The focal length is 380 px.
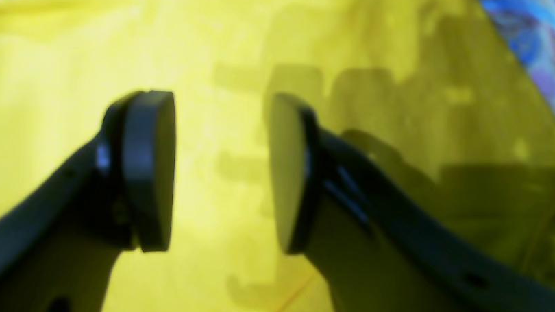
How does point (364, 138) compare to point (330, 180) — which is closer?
point (330, 180)

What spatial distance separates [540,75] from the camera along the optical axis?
0.614 ft

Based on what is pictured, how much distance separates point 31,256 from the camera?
56 mm

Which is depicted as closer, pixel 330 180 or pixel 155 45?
pixel 330 180

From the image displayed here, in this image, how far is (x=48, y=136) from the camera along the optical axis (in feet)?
0.728

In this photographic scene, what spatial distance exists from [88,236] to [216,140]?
0.133 meters

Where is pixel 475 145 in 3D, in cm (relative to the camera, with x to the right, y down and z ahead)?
(8.9, -0.5, 19.0)

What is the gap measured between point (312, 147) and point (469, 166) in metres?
0.129

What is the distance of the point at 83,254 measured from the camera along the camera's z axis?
0.247 ft

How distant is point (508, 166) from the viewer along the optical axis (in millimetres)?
187

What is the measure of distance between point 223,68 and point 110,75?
7.3cm

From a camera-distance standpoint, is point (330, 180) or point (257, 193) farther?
point (257, 193)

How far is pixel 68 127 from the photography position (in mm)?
220

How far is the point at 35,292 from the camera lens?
0.058 m

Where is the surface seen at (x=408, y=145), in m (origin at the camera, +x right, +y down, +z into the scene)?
(0.062, -0.006, 0.193)

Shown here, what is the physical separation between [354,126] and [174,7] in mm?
124

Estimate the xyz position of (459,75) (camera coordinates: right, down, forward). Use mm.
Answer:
(84, -38, 192)

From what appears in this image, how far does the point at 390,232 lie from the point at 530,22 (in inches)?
6.65

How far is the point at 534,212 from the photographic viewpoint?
0.608 ft

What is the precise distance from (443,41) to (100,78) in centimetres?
19.0

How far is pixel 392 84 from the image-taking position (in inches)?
7.70
